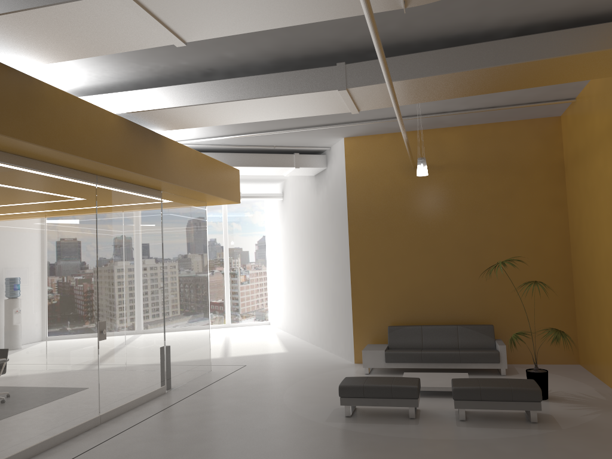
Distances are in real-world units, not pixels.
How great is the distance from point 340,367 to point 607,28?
7.00 meters

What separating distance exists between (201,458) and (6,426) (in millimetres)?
2030

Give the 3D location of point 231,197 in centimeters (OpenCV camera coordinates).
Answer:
(-147, -63, 1044)

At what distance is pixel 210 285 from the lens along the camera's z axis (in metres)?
17.7

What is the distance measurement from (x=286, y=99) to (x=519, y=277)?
228 inches

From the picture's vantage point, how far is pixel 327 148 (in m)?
11.5

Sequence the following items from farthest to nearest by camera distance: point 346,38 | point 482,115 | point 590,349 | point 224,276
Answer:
1. point 224,276
2. point 482,115
3. point 590,349
4. point 346,38

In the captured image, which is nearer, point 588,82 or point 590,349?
point 588,82

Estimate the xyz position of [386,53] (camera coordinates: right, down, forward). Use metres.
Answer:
(0.99, -2.16, 6.49)

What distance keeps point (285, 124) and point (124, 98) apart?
3.28m

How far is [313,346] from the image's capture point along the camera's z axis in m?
12.9

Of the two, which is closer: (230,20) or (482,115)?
(230,20)

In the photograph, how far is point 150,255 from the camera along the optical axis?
329 inches

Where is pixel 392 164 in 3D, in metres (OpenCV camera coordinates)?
(1.70, -1.28, 10.44)

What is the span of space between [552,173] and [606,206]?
243 centimetres

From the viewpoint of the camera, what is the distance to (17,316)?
18.6 ft

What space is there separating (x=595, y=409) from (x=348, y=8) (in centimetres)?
571

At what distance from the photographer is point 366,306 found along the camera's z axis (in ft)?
34.1

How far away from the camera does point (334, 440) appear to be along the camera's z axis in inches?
232

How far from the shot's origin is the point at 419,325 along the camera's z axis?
9.85 m

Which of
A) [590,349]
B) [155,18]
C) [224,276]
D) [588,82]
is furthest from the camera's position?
[224,276]

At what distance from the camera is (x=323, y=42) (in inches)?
240

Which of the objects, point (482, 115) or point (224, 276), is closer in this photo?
point (482, 115)
